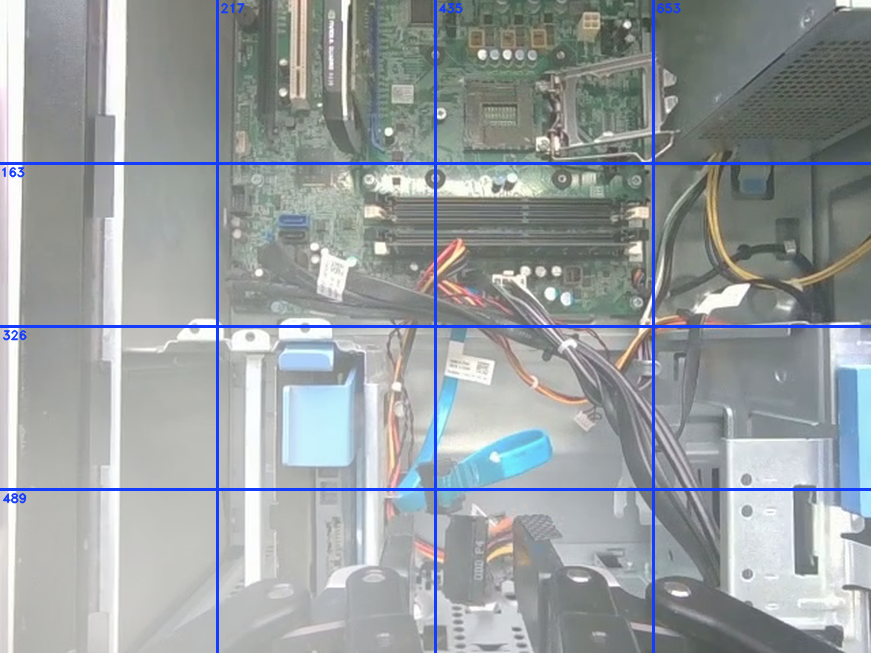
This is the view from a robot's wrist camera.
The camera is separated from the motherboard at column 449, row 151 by 32 centimetres.
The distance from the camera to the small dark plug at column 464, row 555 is 16 centimetres.
